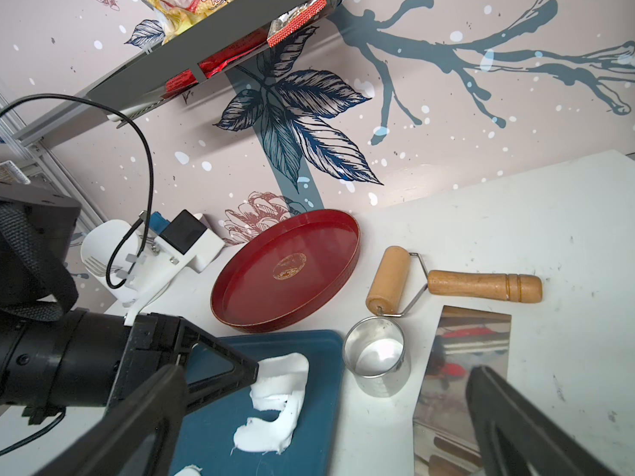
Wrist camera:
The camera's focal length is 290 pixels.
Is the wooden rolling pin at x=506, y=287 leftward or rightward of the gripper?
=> right
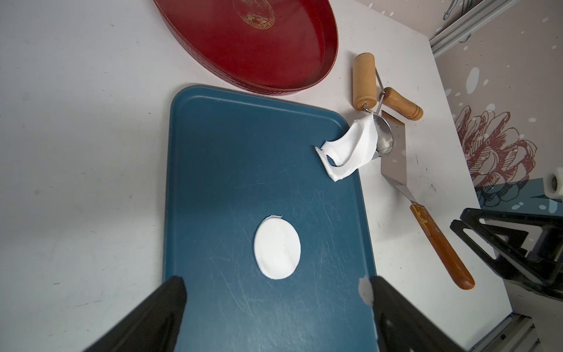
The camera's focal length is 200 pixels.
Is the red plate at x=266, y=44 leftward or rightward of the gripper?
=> left
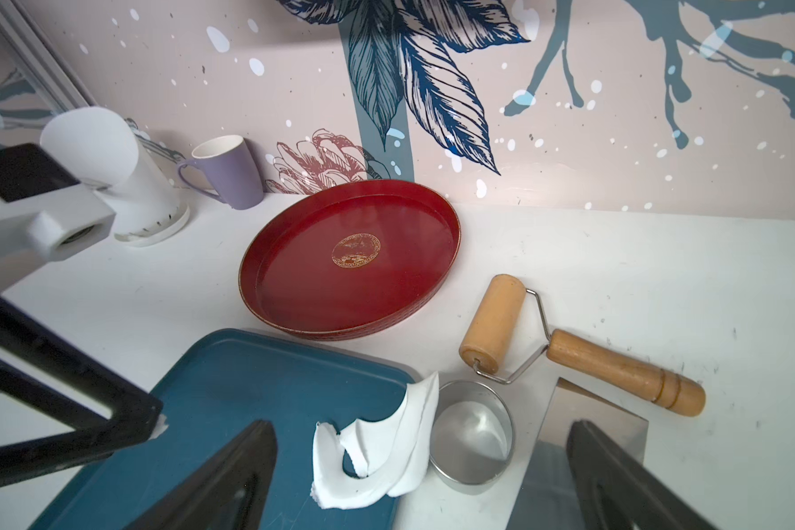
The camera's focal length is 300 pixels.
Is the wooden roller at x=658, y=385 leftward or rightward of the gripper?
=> right
